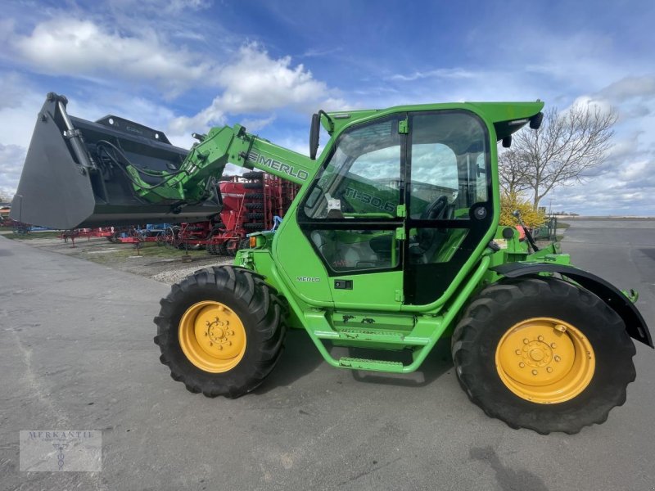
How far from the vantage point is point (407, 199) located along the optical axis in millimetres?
2830

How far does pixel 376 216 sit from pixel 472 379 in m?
1.44

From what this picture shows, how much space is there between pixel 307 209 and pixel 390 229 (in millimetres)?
736

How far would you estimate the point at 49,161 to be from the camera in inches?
153

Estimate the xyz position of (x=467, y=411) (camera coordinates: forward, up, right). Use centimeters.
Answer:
(284, -133, 113)

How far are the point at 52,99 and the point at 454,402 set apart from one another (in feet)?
16.8

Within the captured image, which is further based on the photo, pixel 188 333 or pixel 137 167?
pixel 137 167

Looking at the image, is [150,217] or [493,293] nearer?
[493,293]

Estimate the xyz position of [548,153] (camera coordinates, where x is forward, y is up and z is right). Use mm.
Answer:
(18062, 4701, 11302)

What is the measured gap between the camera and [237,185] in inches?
520

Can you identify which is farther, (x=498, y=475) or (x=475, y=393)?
(x=475, y=393)

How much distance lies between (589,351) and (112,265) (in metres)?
12.5

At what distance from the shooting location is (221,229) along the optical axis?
1339 cm

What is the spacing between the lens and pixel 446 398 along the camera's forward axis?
3.01 meters

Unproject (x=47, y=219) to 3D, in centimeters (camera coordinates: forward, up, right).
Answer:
(389, 28, -307)

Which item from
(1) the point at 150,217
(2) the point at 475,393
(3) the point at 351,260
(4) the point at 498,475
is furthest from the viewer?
(1) the point at 150,217

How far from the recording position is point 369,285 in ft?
9.74

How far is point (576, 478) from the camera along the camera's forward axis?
2146 mm

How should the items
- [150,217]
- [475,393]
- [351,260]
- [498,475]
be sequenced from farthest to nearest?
[150,217], [351,260], [475,393], [498,475]

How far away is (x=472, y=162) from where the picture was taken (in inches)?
116

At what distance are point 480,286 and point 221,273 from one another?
2224 millimetres

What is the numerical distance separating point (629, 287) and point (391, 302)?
6920 millimetres

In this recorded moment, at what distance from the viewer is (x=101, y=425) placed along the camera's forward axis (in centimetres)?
274
